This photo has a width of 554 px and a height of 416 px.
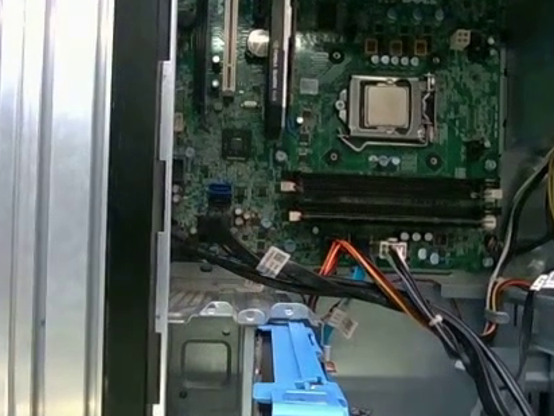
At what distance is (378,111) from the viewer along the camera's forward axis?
1.288ft

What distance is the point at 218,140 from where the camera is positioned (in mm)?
388

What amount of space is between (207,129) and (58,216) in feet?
0.42

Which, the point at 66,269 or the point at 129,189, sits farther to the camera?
the point at 66,269

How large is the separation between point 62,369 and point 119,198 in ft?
0.73

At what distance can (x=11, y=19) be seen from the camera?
39.9cm

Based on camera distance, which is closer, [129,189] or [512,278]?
[129,189]

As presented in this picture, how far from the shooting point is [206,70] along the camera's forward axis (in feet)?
1.26

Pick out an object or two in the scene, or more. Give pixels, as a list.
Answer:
- blue carrier (299, 408)

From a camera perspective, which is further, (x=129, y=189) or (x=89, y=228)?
(x=89, y=228)

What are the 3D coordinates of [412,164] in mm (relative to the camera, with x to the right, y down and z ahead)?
(99, -31, 397)

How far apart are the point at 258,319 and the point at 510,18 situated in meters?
0.32

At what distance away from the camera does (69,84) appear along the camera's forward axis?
0.40 meters

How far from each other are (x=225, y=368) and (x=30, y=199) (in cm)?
19.3

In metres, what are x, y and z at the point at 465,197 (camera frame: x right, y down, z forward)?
(0.138, -0.008, 0.393)

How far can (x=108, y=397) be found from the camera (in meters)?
0.22

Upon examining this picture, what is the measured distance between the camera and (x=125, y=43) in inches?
9.09

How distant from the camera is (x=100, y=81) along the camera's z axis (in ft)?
1.32
